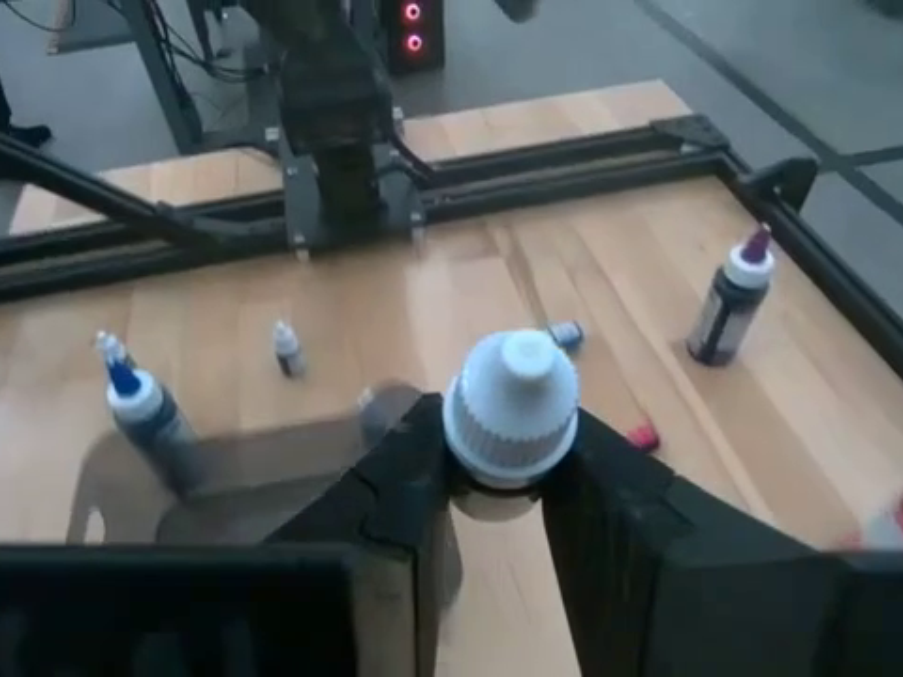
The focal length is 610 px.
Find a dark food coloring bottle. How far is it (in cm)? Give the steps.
Position in the image: (742, 279)
Opposite edges: (712, 284), (757, 307)
Size in pixels = sqrt((757 - 712)^2 + (307 - 284)^2) = 51 px
Real size ≈ 3.3 cm
Depth = focal length * real size / size in pixels = 610 * 3.3 / 51 = 39.5 cm
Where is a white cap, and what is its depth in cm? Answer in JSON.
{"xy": [512, 392], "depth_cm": 7.2}
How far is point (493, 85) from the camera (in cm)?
242.5
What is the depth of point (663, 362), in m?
0.466
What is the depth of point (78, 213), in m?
0.627
